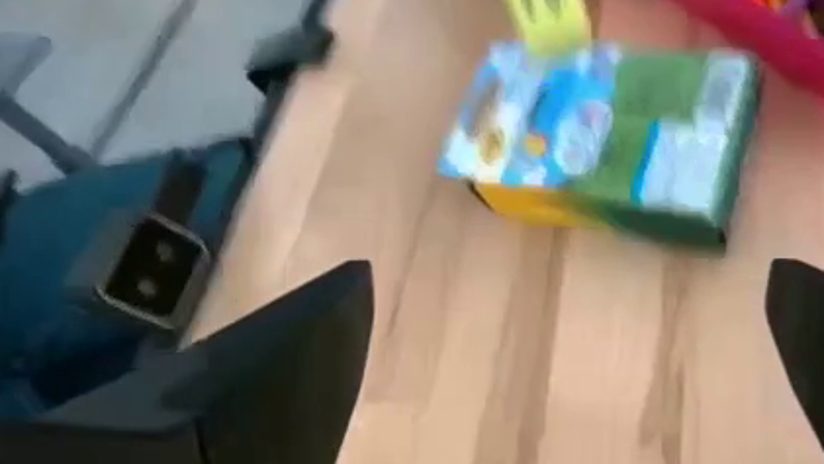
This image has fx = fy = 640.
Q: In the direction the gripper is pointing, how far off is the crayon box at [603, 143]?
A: 13.3 centimeters
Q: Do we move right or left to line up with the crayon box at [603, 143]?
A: Right
